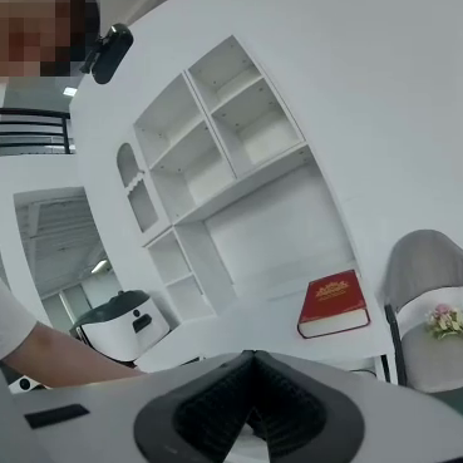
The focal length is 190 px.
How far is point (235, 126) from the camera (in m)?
0.807
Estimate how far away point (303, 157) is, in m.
0.698
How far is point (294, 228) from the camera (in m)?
0.910
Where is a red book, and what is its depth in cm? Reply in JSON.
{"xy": [333, 303], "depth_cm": 47.3}
